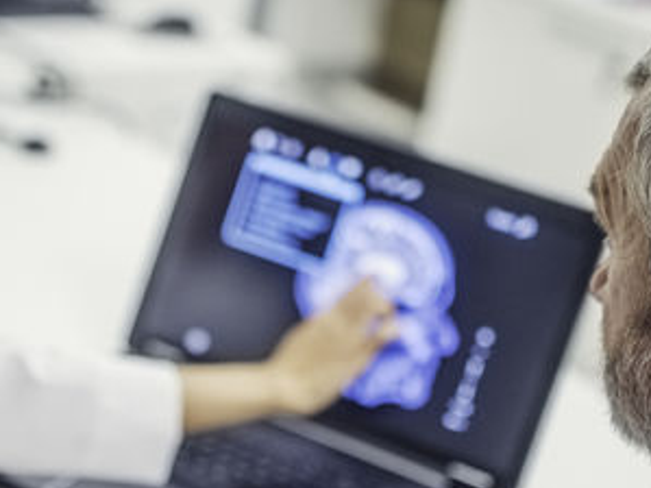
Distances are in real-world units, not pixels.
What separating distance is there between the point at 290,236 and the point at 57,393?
1.02ft

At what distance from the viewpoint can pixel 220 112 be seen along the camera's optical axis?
136 centimetres

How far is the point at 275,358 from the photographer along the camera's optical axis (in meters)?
1.27

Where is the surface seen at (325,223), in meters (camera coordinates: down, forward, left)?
(-0.02, 1.32, 0.00)

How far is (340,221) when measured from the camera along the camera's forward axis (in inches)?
51.6

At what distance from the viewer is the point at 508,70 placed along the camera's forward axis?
3519 millimetres

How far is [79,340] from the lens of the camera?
143 cm

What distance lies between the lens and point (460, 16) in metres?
3.63

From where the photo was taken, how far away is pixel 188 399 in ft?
3.90

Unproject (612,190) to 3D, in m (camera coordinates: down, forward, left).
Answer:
(-0.03, 0.86, -0.18)

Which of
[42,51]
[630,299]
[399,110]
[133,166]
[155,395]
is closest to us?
[630,299]

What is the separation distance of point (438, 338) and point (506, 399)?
86 mm

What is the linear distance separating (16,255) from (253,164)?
1.35 feet

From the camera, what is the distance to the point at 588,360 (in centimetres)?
197

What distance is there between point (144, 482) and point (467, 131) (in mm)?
2621

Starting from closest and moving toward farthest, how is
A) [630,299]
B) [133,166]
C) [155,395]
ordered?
[630,299] → [155,395] → [133,166]

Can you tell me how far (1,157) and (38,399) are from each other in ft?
2.77

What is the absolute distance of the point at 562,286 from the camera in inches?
48.0

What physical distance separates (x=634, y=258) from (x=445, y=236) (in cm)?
44

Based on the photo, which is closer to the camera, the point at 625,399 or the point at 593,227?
the point at 625,399

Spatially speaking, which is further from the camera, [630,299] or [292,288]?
[292,288]

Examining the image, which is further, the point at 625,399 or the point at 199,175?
the point at 199,175

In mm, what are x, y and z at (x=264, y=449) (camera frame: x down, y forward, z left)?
(198, 1270, 59)
